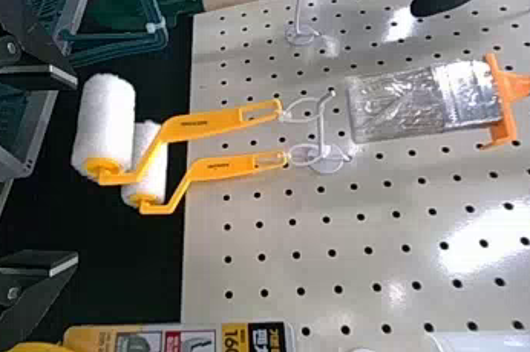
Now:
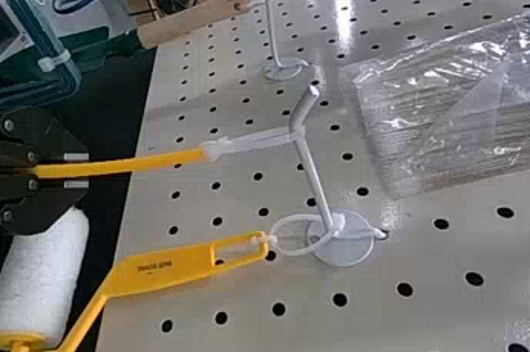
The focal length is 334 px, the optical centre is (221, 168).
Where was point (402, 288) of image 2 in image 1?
[352, 186]
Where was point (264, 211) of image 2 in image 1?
[282, 139]
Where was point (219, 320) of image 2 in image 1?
[256, 196]
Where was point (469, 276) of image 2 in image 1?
[385, 182]
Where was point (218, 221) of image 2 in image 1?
[253, 142]
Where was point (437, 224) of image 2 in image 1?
[377, 155]
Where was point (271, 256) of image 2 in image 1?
[286, 165]
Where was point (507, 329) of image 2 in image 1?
[393, 205]
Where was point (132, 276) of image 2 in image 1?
[204, 170]
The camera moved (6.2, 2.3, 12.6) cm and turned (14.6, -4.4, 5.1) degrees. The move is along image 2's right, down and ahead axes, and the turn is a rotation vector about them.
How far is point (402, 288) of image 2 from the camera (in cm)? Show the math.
In image 1: (352, 186)
Lens distortion: small
With the camera's turn undone = (352, 186) rotated by (-14.6, 4.4, -5.1) degrees = (394, 262)
Shift in y = 262 - 288 = -26 px
Pixels from centre = 262 - 168 = 94 px
Depth = (focal length × move down - pixels from centre × move ahead) / shift = (334 × 2.3 - 94 × 12.6) / (-26) = (768.2 - 1184.4) / (-26) = -416.2 / (-26) = 16.0 cm
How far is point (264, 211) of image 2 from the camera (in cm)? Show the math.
In image 1: (282, 139)
Lens distortion: small
With the camera's turn undone = (282, 139) rotated by (-14.6, 4.4, -5.1) degrees = (311, 218)
Shift in x = 311 - 264 = 47 px
Pixels from centre = 311 - 221 = 90 px
Depth = (focal length × move right - pixels from centre × move ahead) / shift = (334 × 6.2 - 90 × 12.6) / 47 = (2070.8 - 1134) / 47 = 936.8 / 47 = 19.9 cm
